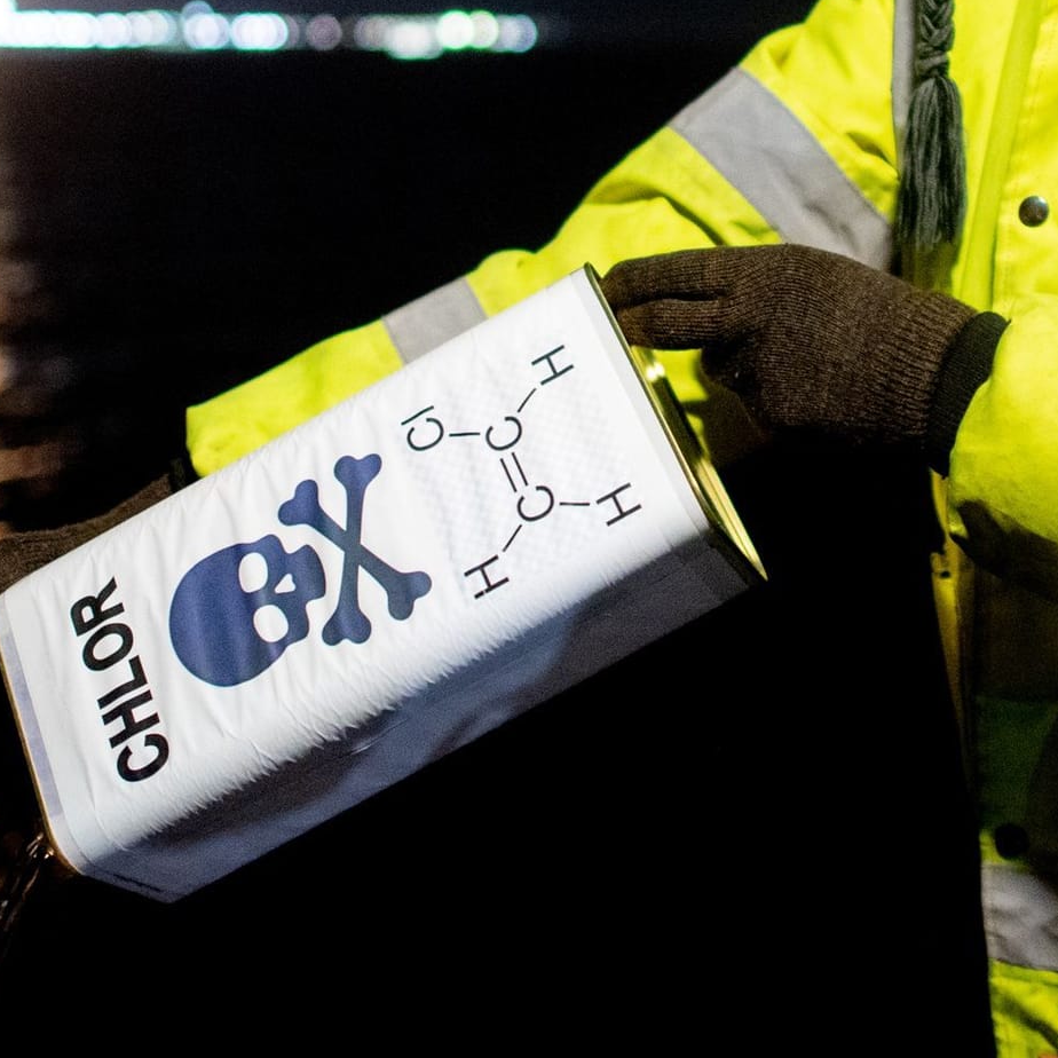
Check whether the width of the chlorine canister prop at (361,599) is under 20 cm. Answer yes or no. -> yes
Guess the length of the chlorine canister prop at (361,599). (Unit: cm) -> 30.3 cm
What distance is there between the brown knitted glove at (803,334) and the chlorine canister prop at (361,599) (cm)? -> 21.5 cm
